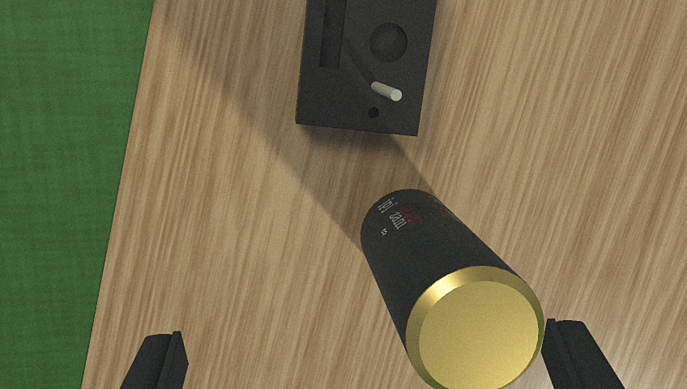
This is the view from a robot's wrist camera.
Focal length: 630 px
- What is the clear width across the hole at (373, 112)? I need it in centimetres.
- 0.6 cm
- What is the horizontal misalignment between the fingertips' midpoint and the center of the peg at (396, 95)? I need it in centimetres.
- 5.2 cm
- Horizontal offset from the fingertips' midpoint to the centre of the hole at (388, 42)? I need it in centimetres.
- 7.2 cm
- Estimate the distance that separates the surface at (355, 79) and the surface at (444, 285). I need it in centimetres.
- 13.2 cm
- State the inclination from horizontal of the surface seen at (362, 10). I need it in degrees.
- 0°
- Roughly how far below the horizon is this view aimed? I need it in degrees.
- 75°
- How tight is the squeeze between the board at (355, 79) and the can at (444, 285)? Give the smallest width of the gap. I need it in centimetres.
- 3.1 cm
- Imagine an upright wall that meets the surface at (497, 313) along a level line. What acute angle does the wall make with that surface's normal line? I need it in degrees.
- 0°
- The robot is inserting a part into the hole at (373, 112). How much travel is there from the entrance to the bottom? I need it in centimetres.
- 0.5 cm
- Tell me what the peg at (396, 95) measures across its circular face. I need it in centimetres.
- 0.5 cm
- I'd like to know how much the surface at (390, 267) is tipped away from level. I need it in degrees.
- 90°
